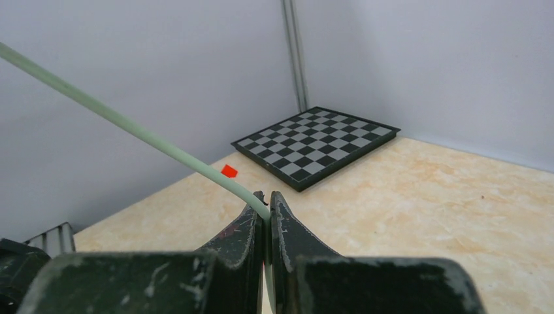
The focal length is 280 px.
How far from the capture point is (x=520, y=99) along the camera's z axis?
49.9 centimetres

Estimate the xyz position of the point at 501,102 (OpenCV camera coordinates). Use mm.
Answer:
(421, -106, 524)

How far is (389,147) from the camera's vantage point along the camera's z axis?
65.7cm

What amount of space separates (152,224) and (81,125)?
0.263 metres

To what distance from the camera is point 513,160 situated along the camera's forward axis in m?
0.544

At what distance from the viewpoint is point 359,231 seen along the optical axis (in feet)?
1.486

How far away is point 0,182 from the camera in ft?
1.781

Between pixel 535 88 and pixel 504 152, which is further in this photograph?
pixel 504 152

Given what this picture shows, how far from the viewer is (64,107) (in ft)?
1.870

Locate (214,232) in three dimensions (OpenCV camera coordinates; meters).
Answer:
(-0.114, 0.134, 0.515)

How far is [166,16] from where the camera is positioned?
2.090ft

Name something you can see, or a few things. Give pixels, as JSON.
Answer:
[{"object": "small red marker", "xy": [228, 171]}, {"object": "pale-green cable", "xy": [130, 123]}]

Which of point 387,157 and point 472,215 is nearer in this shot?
point 472,215

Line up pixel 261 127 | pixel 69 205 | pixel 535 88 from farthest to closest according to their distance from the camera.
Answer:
1. pixel 261 127
2. pixel 69 205
3. pixel 535 88

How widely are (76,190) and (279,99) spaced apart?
0.590 meters

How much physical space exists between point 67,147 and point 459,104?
828 mm

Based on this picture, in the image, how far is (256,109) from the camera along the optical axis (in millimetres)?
855

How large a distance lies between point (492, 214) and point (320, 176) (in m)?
0.292
